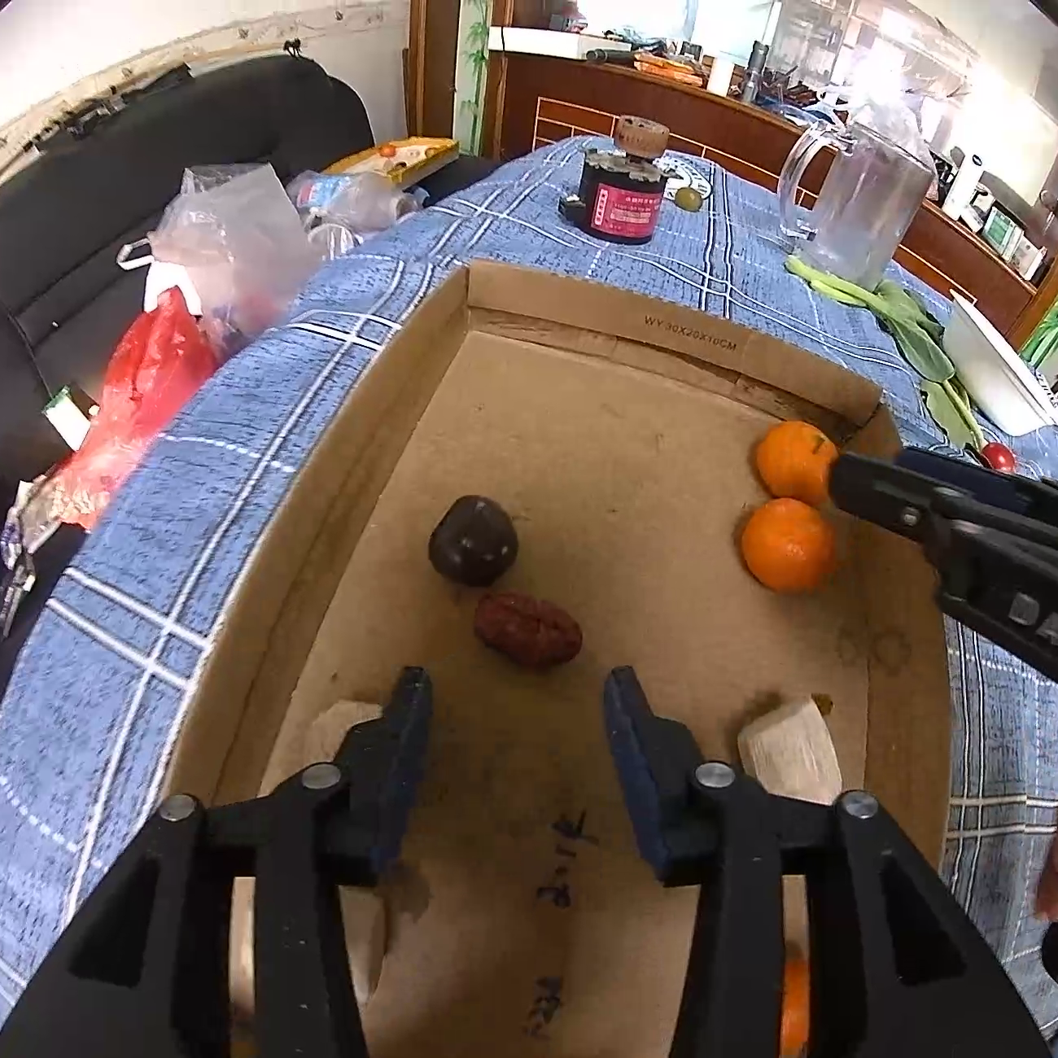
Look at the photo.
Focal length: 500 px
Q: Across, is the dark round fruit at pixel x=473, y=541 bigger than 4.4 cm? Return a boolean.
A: false
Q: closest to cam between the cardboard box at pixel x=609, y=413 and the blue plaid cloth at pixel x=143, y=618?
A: From the camera's viewpoint, the closer of the cardboard box at pixel x=609, y=413 and the blue plaid cloth at pixel x=143, y=618 is the blue plaid cloth.
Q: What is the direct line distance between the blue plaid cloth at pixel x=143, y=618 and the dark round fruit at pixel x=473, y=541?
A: A straight line from the blue plaid cloth at pixel x=143, y=618 to the dark round fruit at pixel x=473, y=541 would be 11.2 cm long.
